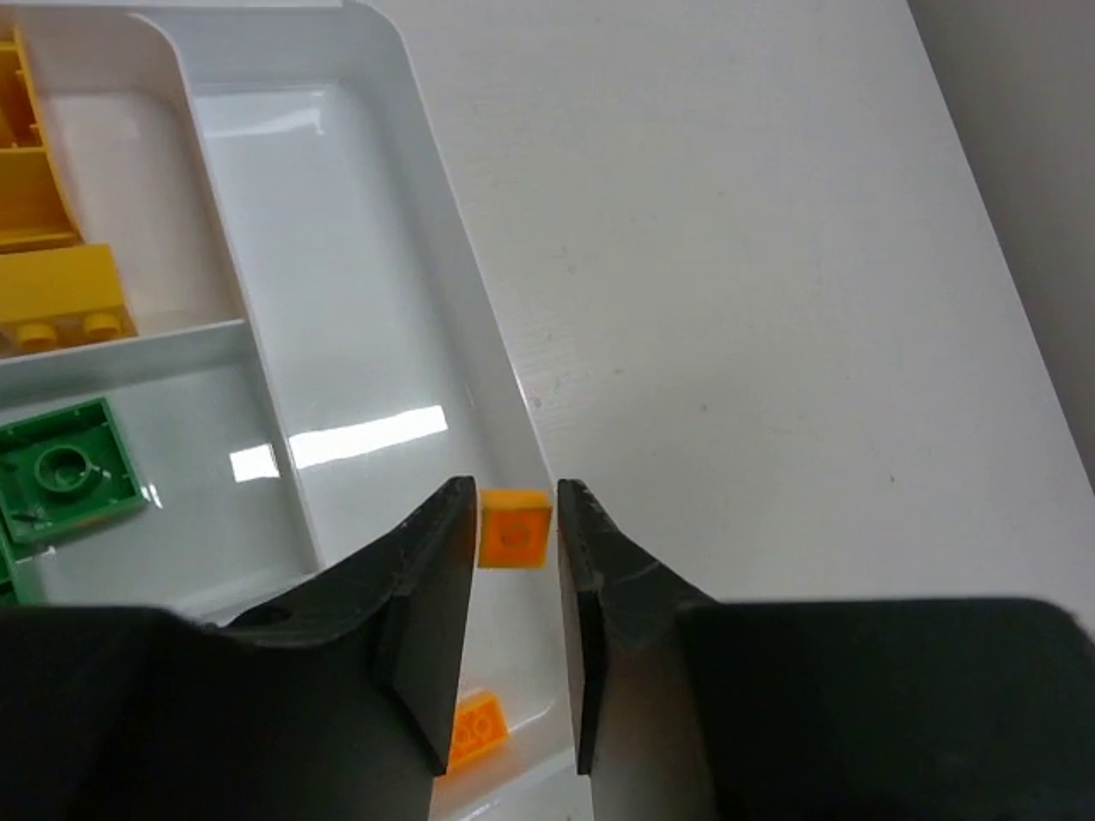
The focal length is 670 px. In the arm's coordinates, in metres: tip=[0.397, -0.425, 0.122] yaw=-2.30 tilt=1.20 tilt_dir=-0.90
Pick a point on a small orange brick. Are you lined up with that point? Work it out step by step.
Small orange brick: at (515, 529)
Where the gripper would land, going straight down: (525, 492)
Error right in the picture ≈ -0.001 m
Error up in the picture ≈ -0.008 m
Picture right, in the arm's axes = (cos(yaw), sin(yaw)) = (cos(-2.30), sin(-2.30)) = (-0.666, -0.746)
Picture up, in the arm's axes = (-sin(yaw), cos(yaw)) = (0.746, -0.666)
Move = error right * picture right + error up * picture up = -0.001 * (-0.666, -0.746) + (-0.008) * (0.746, -0.666) = (-0.005, 0.006) m
New position = tip + move = (0.397, -0.425) + (-0.005, 0.006) = (0.392, -0.419) m
Length of the move = sqrt((-0.005)^2 + 0.006^2) = 0.008 m
Lined up (within 0.02 m)? 0.008 < 0.02, so yes
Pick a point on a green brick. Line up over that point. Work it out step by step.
Green brick: at (65, 471)
Where the gripper would land, going straight down: (525, 492)
Error right in the picture ≈ -0.105 m
Error up in the picture ≈ 0.012 m
Picture right, in the arm's axes = (cos(yaw), sin(yaw)) = (cos(-2.30), sin(-2.30)) = (-0.666, -0.746)
Picture up, in the arm's axes = (-sin(yaw), cos(yaw)) = (0.746, -0.666)
Move = error right * picture right + error up * picture up = -0.105 * (-0.666, -0.746) + 0.012 * (0.746, -0.666) = (0.079, 0.070) m
New position = tip + move = (0.397, -0.425) + (0.079, 0.070) = (0.476, -0.355) m
Length of the move = sqrt(0.079^2 + 0.070^2) = 0.106 m
Lined up already (within 0.02 m)? 0.106 >= 0.02, so no
